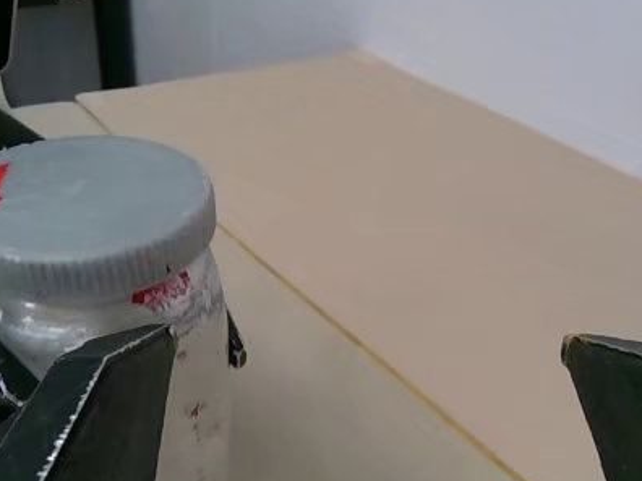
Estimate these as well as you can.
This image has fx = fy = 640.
Query: The spot at <80, 234> — depth?
1) 0.108 metres
2) 0.247 metres
3) 0.163 metres
4) 0.071 metres
Result: 1)
Query: Compare the spot at <274, 290> with the spot at <5, 248>: which one is closer to the camera?
1) the spot at <5, 248>
2) the spot at <274, 290>
Result: 1)
Query: Between the spot at <274, 290> and the spot at <49, 261>, what's the distance?
1) 0.160 metres
2) 0.078 metres
3) 0.330 metres
Result: 3)
Query: Please report the distance between the lens and the spot at <432, 452>.
1) 0.808 metres
2) 0.511 metres
3) 1.277 metres
4) 0.323 metres
Result: 4)
Query: Tell me how far into the scene the spot at <36, 224> sits, measured from the camera.
1) 0.109 metres
2) 0.062 metres
3) 0.035 metres
Result: 1)
Query: Distance, the spot at <188, 305> to the spot at <432, 452>?
1) 0.239 metres
2) 0.125 metres
Result: 1)
Query: From the spot at <80, 234>, how far is the spot at <36, 224>?
Result: 0.008 metres
Query: Depth of the spot at <188, 305> from the viewer?
1) 0.057 metres
2) 0.122 metres
Result: 2)
